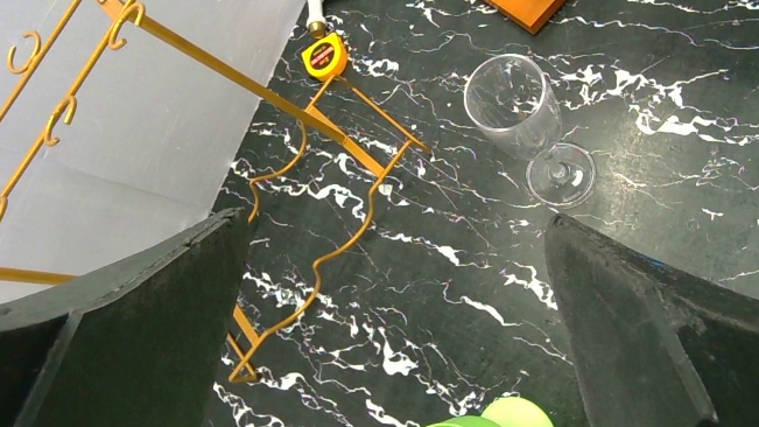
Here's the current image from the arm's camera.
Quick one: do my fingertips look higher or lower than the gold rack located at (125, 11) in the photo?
The fingertips are lower in the photo.
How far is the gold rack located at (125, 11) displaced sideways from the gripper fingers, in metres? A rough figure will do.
Approximately 0.17 m left.
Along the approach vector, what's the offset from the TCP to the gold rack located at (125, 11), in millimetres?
196 mm.
